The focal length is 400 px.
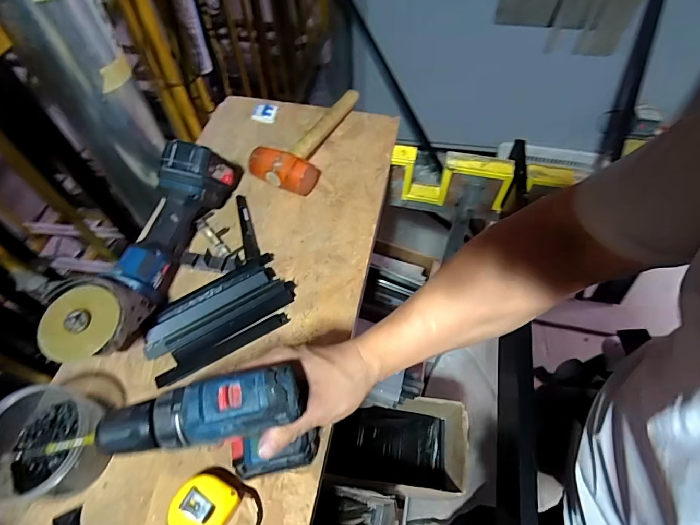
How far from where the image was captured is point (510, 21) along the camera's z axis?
130.1 centimetres

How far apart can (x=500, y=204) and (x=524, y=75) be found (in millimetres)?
936

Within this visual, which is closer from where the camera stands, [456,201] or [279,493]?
[279,493]

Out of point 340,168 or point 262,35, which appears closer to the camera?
point 340,168

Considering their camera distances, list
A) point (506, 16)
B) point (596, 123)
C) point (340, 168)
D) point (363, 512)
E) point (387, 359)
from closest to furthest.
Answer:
1. point (387, 359)
2. point (340, 168)
3. point (363, 512)
4. point (506, 16)
5. point (596, 123)

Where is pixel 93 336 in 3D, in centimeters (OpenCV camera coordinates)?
(-30.2, 8.8, 47.4)

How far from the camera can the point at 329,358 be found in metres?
0.37

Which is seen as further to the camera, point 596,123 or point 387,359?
point 596,123

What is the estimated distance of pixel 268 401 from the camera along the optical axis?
302mm

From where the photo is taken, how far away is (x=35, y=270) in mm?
709

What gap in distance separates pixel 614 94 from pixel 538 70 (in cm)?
30.4

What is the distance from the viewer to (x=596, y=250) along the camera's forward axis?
336mm

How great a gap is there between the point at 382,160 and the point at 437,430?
791 millimetres

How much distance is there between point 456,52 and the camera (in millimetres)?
1468

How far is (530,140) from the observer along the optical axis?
164.5cm

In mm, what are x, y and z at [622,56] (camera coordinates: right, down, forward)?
(925, -700, 1365)

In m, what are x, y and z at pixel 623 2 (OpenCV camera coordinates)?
(0.835, -0.793, 1.229)

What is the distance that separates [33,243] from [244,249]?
141.8 centimetres

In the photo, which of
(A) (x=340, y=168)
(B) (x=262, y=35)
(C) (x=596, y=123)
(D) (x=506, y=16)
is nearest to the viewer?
(A) (x=340, y=168)

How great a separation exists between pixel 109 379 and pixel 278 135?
516 mm

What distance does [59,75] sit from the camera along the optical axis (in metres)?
0.54

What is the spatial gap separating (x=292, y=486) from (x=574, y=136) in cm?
169.3

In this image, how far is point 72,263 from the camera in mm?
1421
